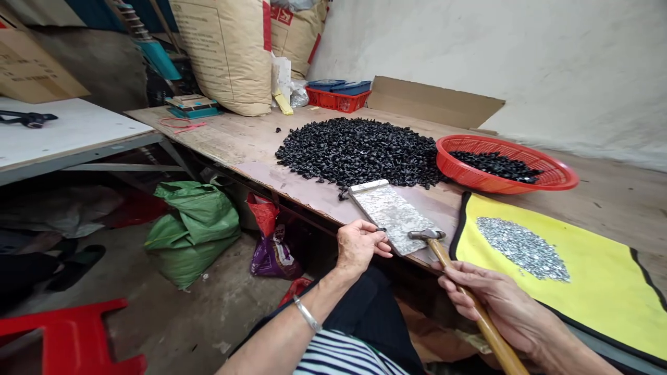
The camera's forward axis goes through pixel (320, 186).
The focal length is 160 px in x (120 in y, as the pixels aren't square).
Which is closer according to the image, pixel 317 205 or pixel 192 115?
pixel 317 205

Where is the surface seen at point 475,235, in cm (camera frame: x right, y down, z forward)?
(30.7, 13.0, 32.6)

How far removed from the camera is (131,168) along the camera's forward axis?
65.8 centimetres

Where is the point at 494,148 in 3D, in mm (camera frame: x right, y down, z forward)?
(559, -163, 530)

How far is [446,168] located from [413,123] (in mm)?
560

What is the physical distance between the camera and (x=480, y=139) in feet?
1.745

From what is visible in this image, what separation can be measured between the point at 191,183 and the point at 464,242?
102.1 centimetres

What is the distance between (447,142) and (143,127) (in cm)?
106.8

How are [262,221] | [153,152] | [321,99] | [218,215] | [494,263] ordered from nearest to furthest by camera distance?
[494,263]
[262,221]
[218,215]
[321,99]
[153,152]

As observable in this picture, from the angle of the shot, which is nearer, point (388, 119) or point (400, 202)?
point (400, 202)

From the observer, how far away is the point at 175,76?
62.1 centimetres

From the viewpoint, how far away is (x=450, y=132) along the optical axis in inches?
31.50

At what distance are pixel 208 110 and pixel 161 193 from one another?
561 mm

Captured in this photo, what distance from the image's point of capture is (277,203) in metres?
0.515

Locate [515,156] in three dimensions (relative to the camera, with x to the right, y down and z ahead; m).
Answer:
(0.604, -0.124, 0.509)

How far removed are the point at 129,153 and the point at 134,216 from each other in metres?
0.594

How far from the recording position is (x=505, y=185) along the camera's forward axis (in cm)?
36.4

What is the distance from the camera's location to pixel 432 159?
1.708 feet

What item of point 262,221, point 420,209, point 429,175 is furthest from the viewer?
point 262,221

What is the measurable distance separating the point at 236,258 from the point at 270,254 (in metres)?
0.329

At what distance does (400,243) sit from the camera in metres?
0.299

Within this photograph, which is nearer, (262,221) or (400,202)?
(400,202)

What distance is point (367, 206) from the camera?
367 millimetres
